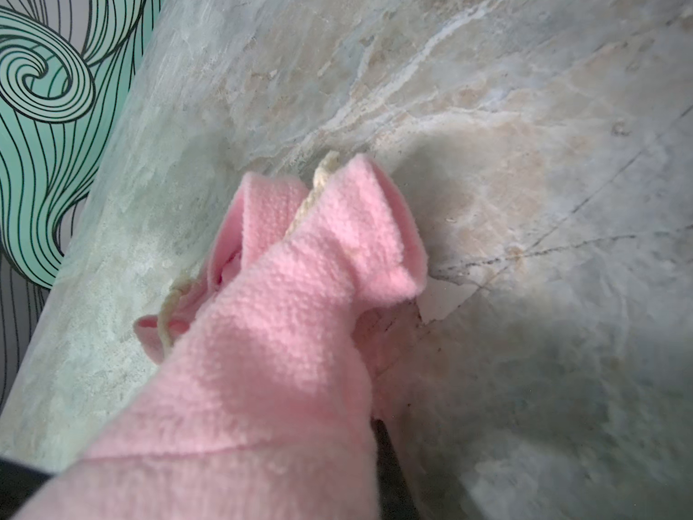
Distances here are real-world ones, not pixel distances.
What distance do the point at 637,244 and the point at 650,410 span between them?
0.037 metres

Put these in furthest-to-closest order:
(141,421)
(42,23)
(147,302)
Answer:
(42,23) → (147,302) → (141,421)

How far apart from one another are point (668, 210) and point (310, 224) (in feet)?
0.298

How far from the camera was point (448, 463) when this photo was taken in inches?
3.55

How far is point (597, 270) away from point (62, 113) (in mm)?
647

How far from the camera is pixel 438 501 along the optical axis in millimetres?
89

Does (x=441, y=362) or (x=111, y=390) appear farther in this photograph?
(x=111, y=390)

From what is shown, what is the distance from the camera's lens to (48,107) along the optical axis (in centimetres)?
45.6

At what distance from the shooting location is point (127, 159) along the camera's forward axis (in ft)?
1.272

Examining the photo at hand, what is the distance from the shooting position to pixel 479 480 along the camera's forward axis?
0.084m

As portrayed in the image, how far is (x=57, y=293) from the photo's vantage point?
0.443 metres

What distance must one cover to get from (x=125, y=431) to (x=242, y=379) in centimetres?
2.4

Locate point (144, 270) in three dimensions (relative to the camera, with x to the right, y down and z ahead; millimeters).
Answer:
(-172, 9, 271)

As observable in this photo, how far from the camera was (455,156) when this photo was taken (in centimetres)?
11.3

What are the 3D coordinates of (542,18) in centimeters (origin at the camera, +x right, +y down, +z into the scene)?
(6.9, -7.9, 10.5)

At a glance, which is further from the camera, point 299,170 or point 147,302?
point 147,302

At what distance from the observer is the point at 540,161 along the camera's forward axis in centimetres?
9.4

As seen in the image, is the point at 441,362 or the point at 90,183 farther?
the point at 90,183

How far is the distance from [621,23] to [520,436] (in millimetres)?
117

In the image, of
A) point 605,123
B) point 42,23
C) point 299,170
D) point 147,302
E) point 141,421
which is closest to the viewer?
point 141,421

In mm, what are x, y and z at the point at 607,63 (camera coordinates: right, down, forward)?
(78, -55, 89)

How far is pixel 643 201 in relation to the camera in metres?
0.076

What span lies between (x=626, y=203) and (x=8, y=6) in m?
0.668
